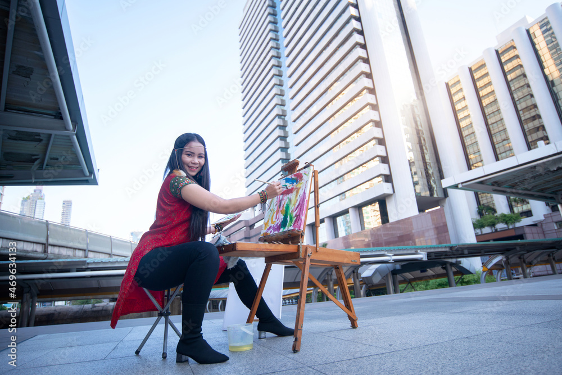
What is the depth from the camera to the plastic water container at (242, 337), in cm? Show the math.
Edges: (239, 323), (239, 351)
Actual size across the line of sight ≈ 18.1 cm
Size in pixels = 351 - 323 = 28 px
Focal length ≈ 300 px
Depth = focal length * actual size / size in pixels = 300 * 18.1 / 28 = 193.9 cm
